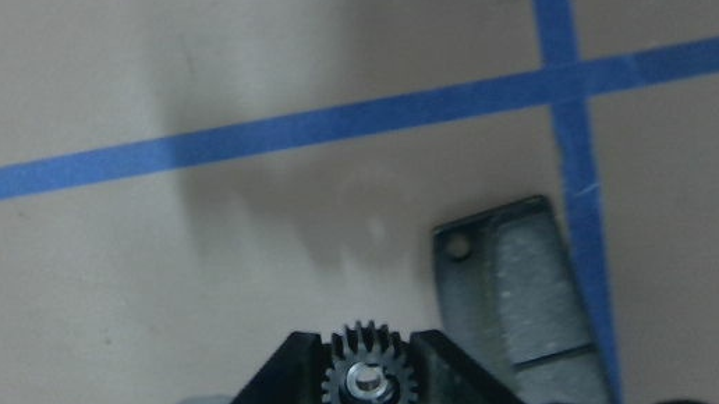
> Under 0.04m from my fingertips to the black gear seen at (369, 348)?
yes
